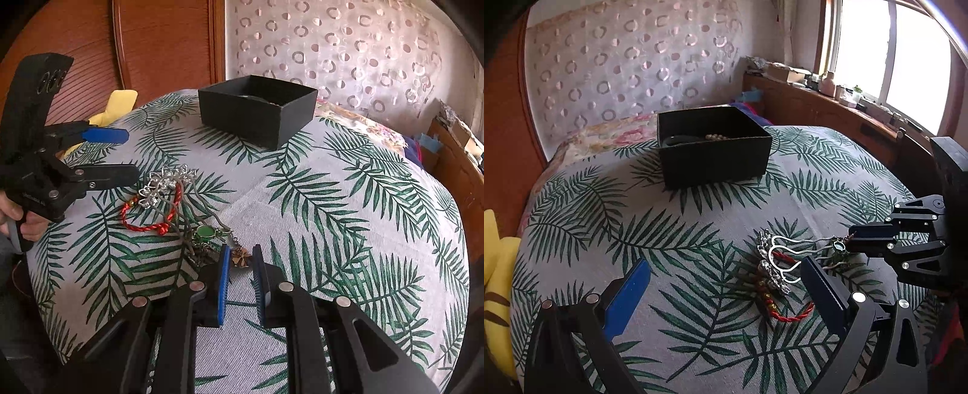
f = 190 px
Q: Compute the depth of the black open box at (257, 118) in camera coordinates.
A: Somewhere near 0.192 m.
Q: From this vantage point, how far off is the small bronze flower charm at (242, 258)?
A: I'd say 0.124 m.
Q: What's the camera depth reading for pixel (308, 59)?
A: 1.397 m.
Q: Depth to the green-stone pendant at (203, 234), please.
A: Somewhere near 0.130 m.
